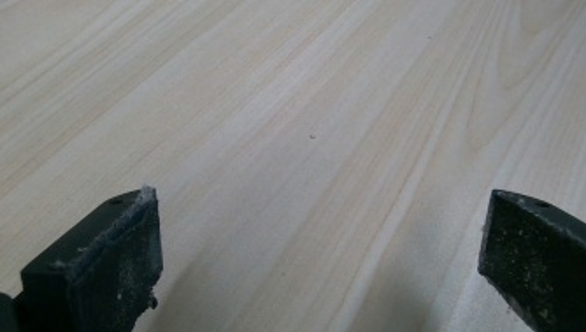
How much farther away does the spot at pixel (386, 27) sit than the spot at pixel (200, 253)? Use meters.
0.064 m
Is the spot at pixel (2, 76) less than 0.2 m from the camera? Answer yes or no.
Yes
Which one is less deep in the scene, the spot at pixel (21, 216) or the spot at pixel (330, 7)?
The spot at pixel (21, 216)
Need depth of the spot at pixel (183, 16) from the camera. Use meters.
0.172 m
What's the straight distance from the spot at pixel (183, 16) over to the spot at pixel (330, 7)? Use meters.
0.068 m
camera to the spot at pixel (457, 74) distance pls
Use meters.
0.167 m
